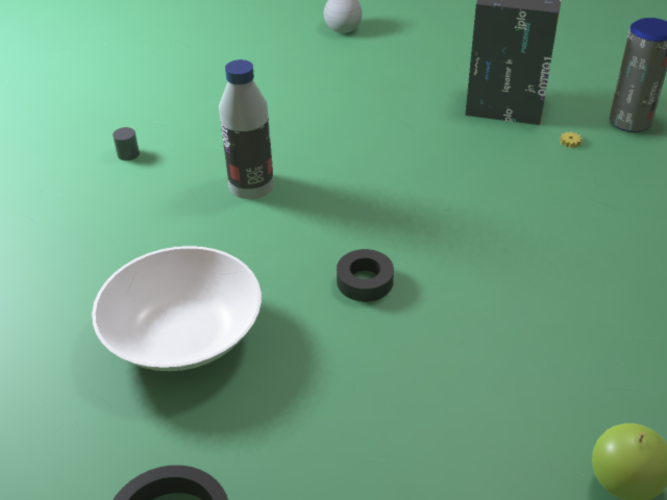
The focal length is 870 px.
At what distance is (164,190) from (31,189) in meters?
0.159

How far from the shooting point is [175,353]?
0.830 metres

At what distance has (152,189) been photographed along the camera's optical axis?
1.025 m

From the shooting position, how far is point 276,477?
0.731 m

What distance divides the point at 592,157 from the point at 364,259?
1.122 ft

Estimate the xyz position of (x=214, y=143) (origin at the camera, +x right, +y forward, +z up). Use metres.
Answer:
(-0.150, 1.092, 0.134)

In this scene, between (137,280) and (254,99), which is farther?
(254,99)

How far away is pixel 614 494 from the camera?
69.2 centimetres

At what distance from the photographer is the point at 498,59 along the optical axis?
106.1 cm

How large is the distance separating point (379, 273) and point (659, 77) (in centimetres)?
43.8

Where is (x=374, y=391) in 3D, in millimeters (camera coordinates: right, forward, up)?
(38, 797, -130)

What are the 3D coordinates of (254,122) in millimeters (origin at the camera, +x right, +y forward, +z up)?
(-85, 940, 138)

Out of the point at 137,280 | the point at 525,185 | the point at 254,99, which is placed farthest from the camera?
the point at 525,185

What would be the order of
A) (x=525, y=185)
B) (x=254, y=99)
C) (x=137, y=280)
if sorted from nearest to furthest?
(x=137, y=280), (x=254, y=99), (x=525, y=185)

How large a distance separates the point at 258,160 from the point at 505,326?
0.332 meters

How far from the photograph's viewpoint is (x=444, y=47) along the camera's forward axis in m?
1.257

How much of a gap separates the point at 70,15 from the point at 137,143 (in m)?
0.410

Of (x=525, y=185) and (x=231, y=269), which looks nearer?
(x=231, y=269)

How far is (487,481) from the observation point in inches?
28.51

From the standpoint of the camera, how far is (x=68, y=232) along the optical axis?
0.970 meters

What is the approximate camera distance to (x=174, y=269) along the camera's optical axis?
34.87 inches

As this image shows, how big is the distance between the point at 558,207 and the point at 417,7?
1.661 ft
